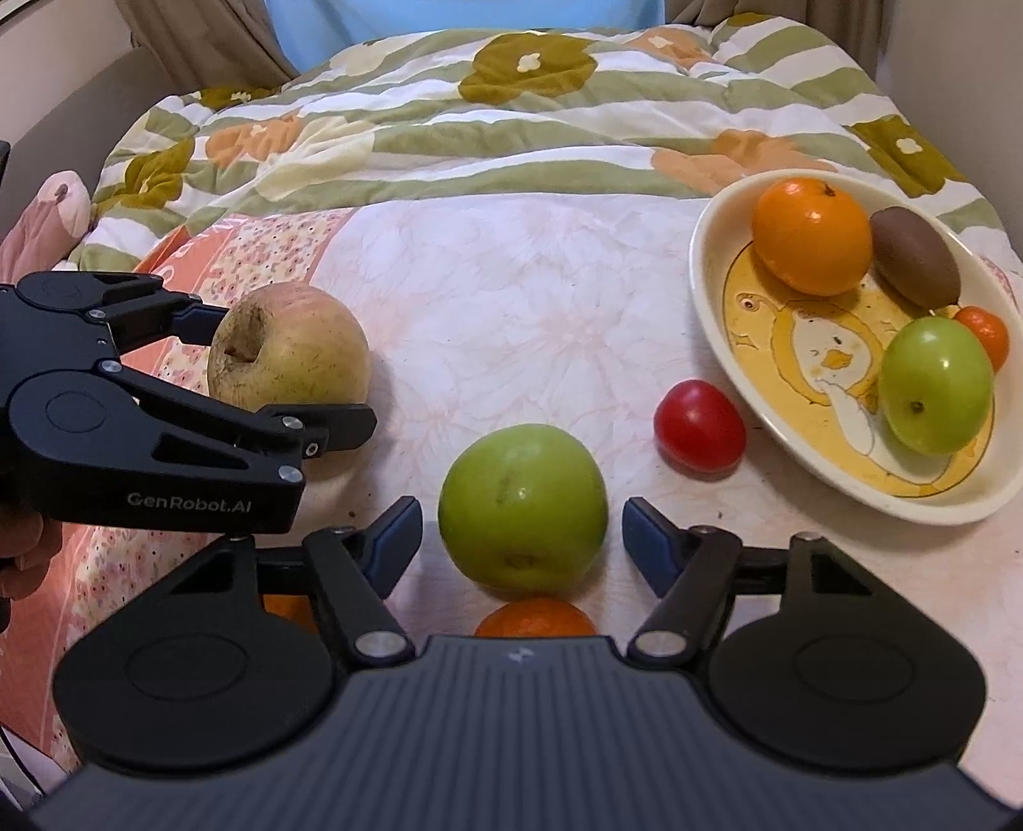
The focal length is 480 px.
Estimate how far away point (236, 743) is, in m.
0.034
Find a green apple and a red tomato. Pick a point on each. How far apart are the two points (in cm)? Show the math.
Green apple: at (523, 500), depth ≈ 13.0 cm
Red tomato: at (697, 428), depth ≈ 15.9 cm
Offset in the image plane ≈ 6.4 cm
Depth offset = 15.9 − 13.0 = 2.9 cm
Total distance = √(offset in the image plane² + depth offset²) = √(6.4² + 2.9²) = 7.0 cm
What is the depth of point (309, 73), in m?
1.012
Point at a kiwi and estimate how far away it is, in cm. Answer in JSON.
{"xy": [914, 257], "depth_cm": 16.9}
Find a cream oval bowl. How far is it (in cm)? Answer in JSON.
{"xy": [722, 232], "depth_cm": 20.2}
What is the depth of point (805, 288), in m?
0.185
